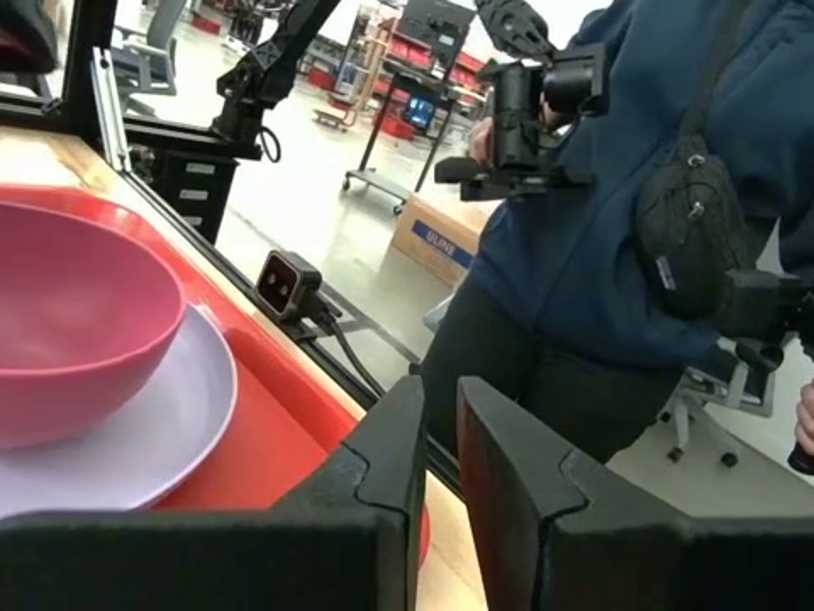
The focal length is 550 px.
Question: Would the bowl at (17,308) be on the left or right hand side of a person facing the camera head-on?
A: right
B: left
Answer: A

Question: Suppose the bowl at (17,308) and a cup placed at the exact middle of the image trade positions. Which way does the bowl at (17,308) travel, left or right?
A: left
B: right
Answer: B

